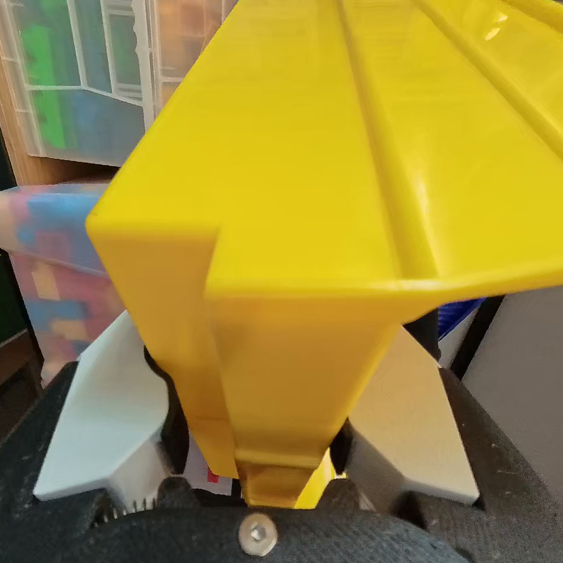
**I need to know which of the spot at [292, 164] and the spot at [541, 396] is farther from the camera. Tell me briefly.**
The spot at [541, 396] is deeper.

**Say the depth of the spot at [58, 362]. (in cm) Tell me briefly.**
The camera is 45.4 cm from the spot at [58, 362].

**Give the depth of the spot at [187, 81] relative to the camera. (in cm) Tell me briefly.**
That's 9.9 cm.

**For the spot at [271, 400] and the spot at [464, 21], whose distance to the camera is larger? Tell me briefly.**
The spot at [464, 21] sits farther back.

**Is the spot at [81, 37] more distant from the camera than 18 cm? (yes/no)**
Yes.

**Length of the straight line joining the spot at [58, 362] and the spot at [81, 37] in cm? Tell me briefly.**
Close to 41.9 cm.

